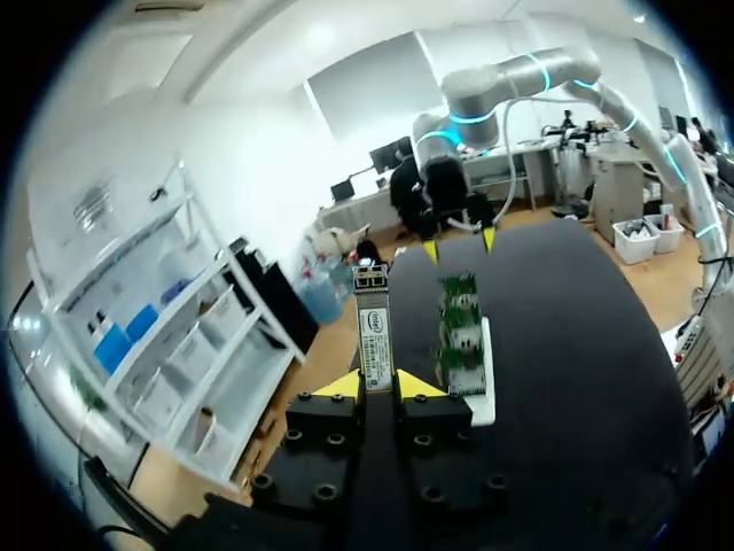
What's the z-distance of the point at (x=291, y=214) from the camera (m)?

~2.502 meters

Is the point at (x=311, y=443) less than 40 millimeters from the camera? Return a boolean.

false

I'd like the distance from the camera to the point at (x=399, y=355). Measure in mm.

~496 millimeters

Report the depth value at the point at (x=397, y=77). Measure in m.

~2.156 meters

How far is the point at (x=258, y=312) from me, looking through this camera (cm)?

~145.5 centimeters

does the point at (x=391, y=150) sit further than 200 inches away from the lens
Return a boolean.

false

